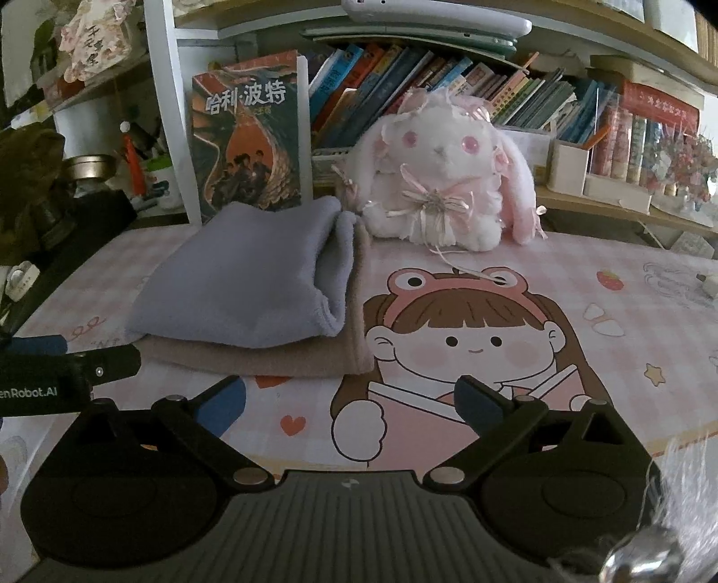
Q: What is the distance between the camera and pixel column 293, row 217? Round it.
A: 13 in
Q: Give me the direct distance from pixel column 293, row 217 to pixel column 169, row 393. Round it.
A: 8 in
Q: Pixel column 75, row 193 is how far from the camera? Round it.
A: 19 in
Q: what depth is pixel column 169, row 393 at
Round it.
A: 9 in
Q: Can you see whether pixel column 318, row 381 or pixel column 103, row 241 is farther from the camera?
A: pixel column 103, row 241
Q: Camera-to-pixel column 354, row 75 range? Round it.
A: 15 in
